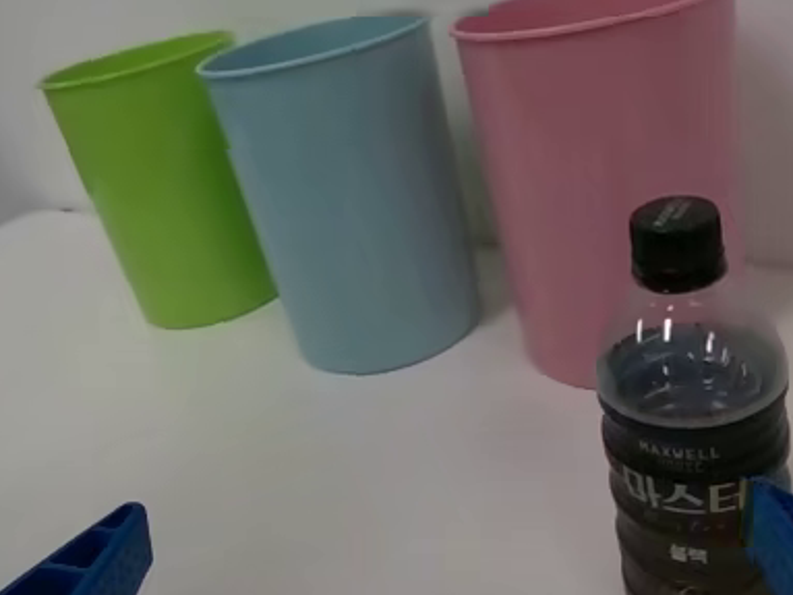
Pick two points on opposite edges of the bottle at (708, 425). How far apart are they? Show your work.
True size: about 6.5 cm
Endpoints: (601, 430), (787, 423)
Apparent size = sqrt((787 - 601)^2 + (430 - 423)^2) = 186 px
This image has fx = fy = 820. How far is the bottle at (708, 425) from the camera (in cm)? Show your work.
Distance = focal length * true size / apparent size = 820 * 6.5 / 186 = 28.7 cm
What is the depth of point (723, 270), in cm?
27.1
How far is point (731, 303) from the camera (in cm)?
28.1
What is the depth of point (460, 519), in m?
0.429
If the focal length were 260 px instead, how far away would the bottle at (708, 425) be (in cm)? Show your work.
Distance = focal length * true size / apparent size = 260 * 6.5 / 186 = 9.1 cm
